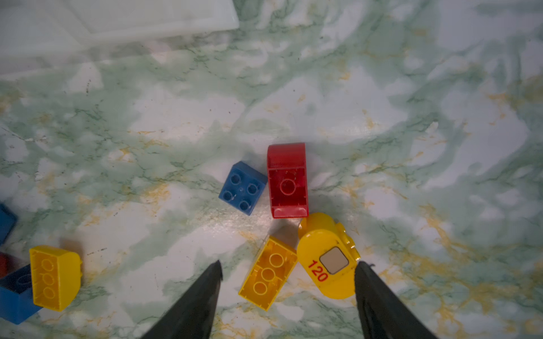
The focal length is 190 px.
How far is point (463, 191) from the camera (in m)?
0.166
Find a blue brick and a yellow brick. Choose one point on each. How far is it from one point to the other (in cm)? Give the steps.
Blue brick: pixel (242, 188), depth ≈ 16.3 cm
Yellow brick: pixel (268, 273), depth ≈ 17.3 cm
Offset across the image ≈ 7.7 cm
Depth offset = 17.3 - 16.3 = 1.0 cm
Straight-line distance = √(offset across the image² + depth offset²) = √(7.7² + 1.0²) = 7.8 cm
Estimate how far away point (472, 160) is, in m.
0.161
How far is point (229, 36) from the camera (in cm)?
15.9
